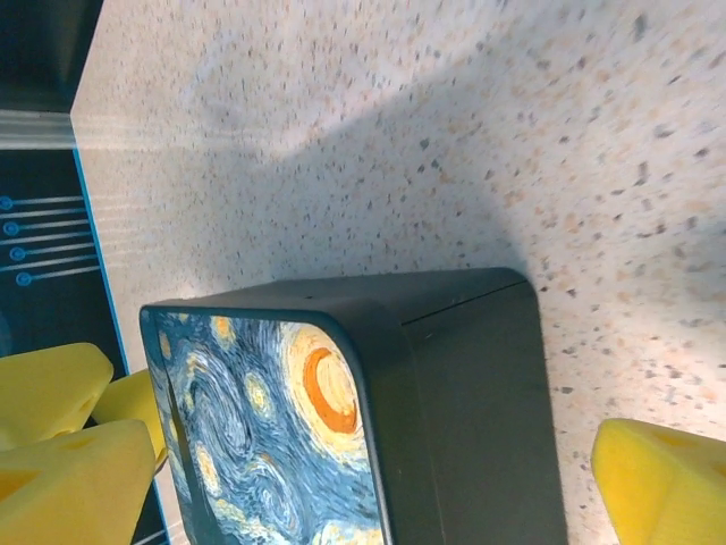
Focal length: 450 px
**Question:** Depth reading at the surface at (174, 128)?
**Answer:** 13.2 inches.

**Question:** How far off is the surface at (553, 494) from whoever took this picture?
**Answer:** 5.5 inches.

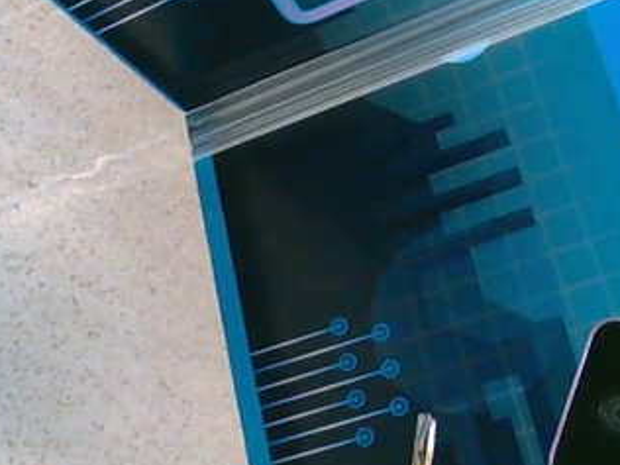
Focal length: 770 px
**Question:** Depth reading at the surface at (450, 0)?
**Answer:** 30.2 inches.

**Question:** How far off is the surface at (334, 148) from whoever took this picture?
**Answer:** 31.9 inches.

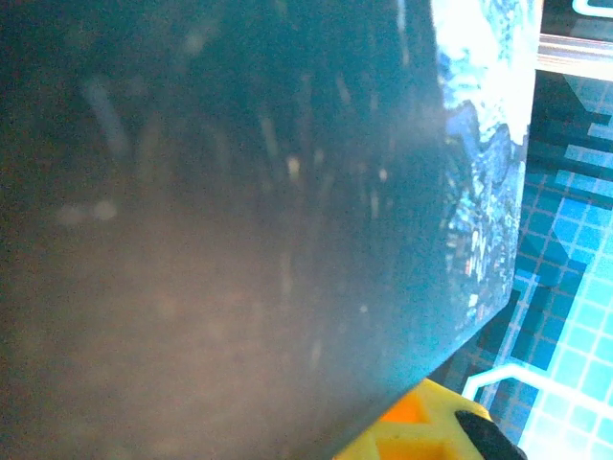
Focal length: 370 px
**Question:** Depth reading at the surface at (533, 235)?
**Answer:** 23.4 inches.

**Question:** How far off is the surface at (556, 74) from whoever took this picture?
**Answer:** 23.9 inches.

